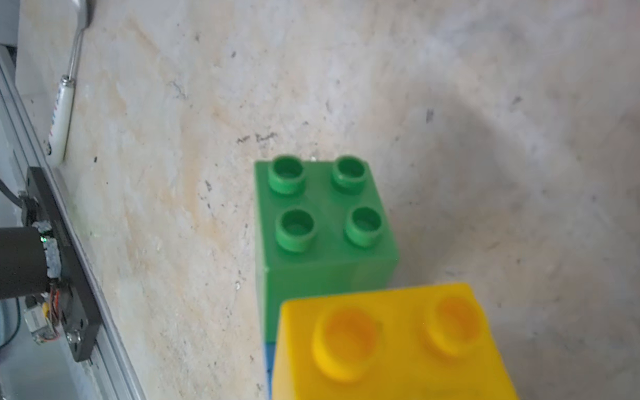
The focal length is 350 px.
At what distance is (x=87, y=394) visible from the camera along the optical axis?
39.2 centimetres

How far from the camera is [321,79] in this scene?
16.4cm

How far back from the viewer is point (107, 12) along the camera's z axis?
12.14 inches

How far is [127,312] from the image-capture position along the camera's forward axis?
0.969 feet

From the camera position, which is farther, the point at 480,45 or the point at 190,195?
the point at 190,195

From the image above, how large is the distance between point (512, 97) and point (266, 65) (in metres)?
0.110

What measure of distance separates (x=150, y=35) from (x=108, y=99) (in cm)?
8.9

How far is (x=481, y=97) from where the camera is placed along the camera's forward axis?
0.136 metres

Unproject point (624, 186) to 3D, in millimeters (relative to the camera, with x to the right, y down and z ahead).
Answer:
(106, -5, 114)

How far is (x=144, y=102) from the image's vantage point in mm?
271

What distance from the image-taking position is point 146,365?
0.904 feet

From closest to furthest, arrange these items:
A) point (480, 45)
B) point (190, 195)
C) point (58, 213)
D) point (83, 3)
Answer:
1. point (480, 45)
2. point (190, 195)
3. point (83, 3)
4. point (58, 213)

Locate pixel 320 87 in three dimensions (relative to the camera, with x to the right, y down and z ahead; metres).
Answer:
(0.001, -0.045, 0.164)

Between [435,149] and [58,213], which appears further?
[58,213]

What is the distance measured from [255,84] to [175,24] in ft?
0.293

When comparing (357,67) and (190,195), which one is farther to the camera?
(190,195)

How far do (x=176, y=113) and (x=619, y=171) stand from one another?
23.4cm

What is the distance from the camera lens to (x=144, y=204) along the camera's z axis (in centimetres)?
27.5

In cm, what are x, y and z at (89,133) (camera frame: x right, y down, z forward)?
(-21.2, -5.5, 36.0)

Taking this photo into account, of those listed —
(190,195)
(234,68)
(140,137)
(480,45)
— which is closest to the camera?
(480,45)

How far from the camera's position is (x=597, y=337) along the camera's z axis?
10.9cm

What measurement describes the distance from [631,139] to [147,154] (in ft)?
0.913
